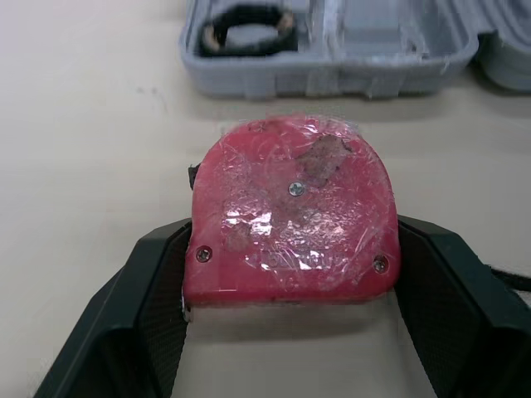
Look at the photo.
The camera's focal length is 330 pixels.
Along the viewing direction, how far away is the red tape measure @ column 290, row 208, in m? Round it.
0.09
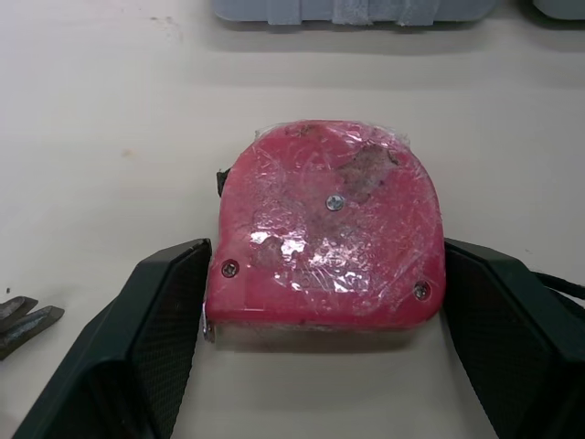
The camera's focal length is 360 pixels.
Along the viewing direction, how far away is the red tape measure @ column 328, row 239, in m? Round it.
0.08
